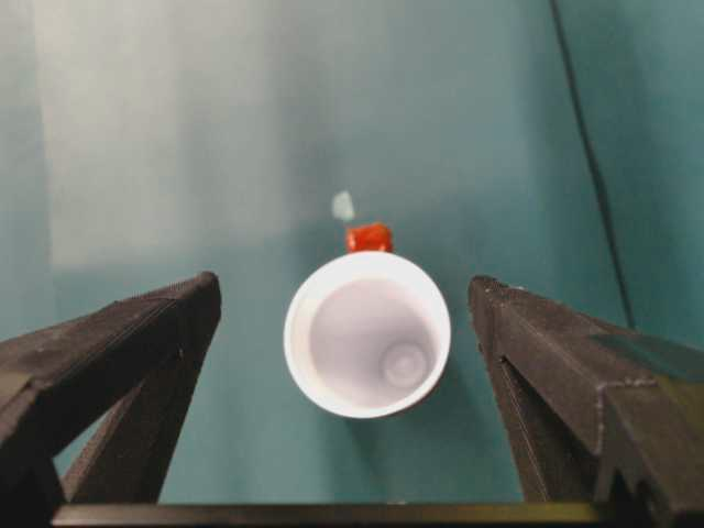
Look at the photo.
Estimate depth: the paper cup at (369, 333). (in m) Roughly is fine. It's about 0.38 metres away.
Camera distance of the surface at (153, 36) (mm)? Its depth is about 447 millimetres.
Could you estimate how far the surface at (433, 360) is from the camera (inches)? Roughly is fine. Approximately 14 inches.
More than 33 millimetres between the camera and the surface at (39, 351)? yep
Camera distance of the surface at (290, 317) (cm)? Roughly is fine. Depth: 33 centimetres.
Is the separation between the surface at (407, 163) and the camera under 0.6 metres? yep
